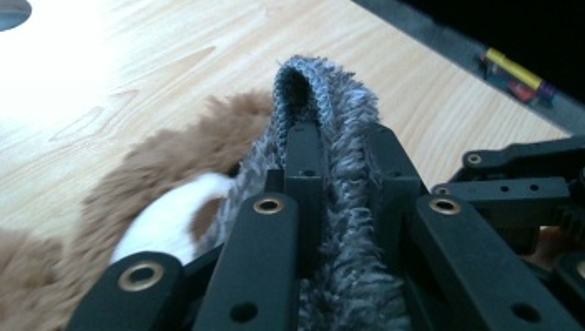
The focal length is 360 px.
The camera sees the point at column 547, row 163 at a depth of 14.4 cm.
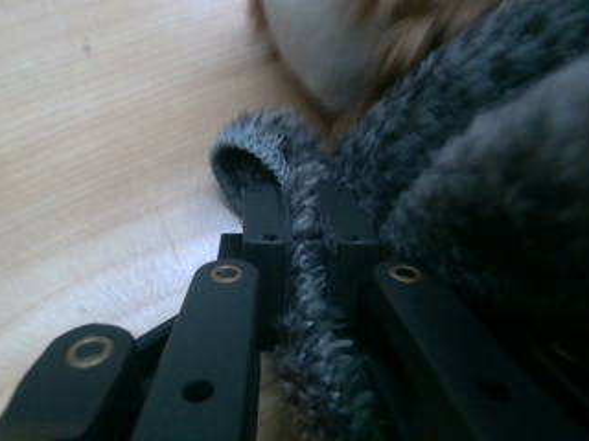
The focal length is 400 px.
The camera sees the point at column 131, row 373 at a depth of 6.0 cm.
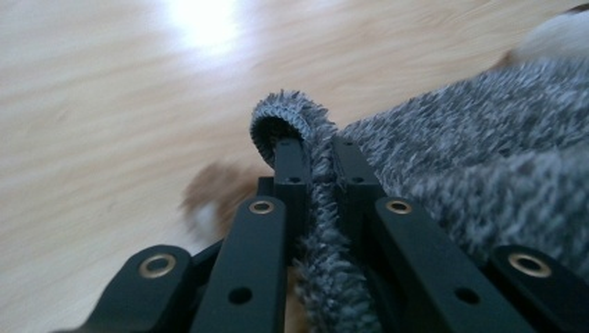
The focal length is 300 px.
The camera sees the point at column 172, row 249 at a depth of 6.6 cm.
